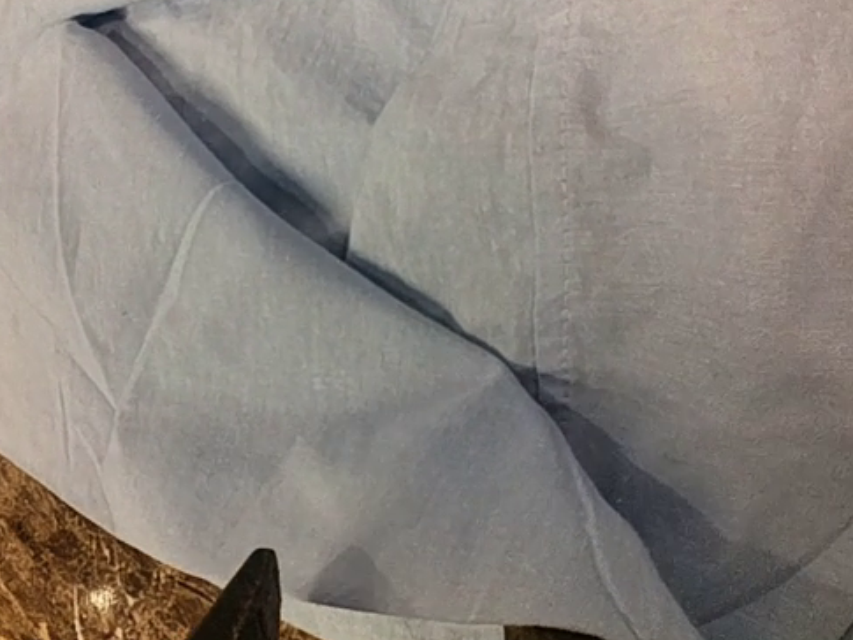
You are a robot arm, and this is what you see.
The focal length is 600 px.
So how far away from us is the cloth at column 459, row 229 in this picture? (in inches) Use a full sentence.
The distance from the camera to the cloth at column 459, row 229 is 4.5 inches.

Does the hand's line of travel pass the cloth at column 459, row 229 at a distance of 1 inch or less? (Y/N)
N

